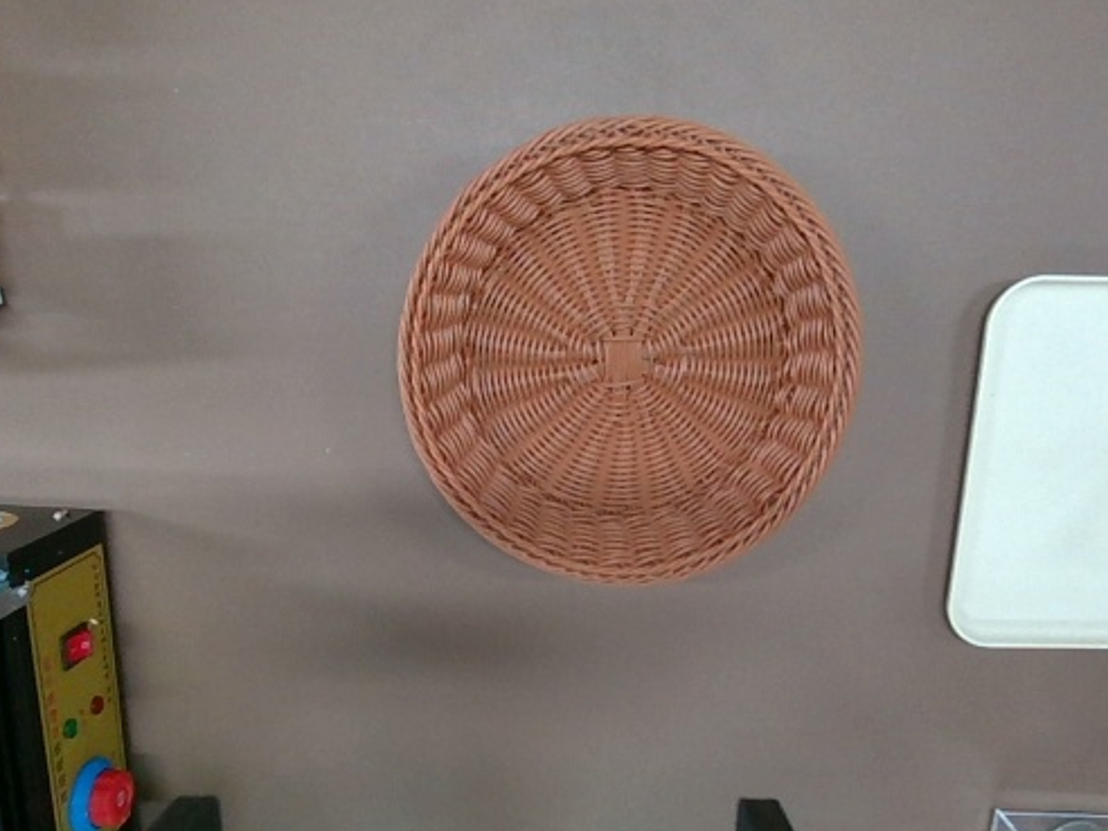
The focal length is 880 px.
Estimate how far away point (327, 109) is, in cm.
57.0
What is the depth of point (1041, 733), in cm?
67.5
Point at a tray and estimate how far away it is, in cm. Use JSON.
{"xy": [1097, 363], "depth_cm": 59.8}
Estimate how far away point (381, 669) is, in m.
0.678
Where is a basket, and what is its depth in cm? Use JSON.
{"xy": [631, 323], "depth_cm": 59.0}
